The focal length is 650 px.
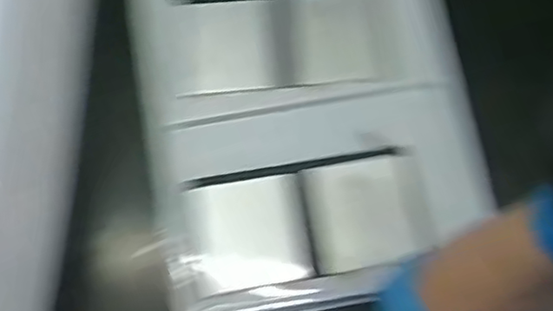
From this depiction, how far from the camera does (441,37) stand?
55.1 cm

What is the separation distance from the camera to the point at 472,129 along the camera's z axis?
1.711 feet

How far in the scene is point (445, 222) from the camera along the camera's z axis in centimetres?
49.3

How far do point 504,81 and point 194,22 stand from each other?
0.276 m

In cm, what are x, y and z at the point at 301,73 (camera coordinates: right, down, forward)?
(2.1, -6.9, 55.1)

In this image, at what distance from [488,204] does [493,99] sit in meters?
0.137

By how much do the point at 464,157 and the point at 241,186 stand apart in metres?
0.176

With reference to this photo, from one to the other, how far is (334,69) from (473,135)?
125 mm

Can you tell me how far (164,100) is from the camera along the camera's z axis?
21.01 inches

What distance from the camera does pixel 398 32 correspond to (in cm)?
55.2

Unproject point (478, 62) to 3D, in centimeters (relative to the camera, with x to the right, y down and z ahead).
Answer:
(18.2, -8.3, 58.8)

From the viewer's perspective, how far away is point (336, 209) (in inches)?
20.01

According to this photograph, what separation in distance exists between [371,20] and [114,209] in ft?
0.910

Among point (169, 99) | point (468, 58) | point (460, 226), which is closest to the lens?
point (460, 226)

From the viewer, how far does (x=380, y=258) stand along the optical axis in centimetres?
49.1

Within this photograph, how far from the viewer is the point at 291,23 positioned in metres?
0.557

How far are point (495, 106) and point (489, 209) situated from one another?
0.142 m

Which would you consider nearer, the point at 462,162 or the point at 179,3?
the point at 462,162

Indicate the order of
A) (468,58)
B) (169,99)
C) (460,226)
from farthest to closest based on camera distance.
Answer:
(468,58)
(169,99)
(460,226)

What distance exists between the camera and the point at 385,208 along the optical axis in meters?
0.508

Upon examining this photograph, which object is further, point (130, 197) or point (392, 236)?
point (130, 197)

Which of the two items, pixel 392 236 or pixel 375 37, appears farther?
pixel 375 37

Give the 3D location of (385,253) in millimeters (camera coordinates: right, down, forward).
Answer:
(82, 73, 492)
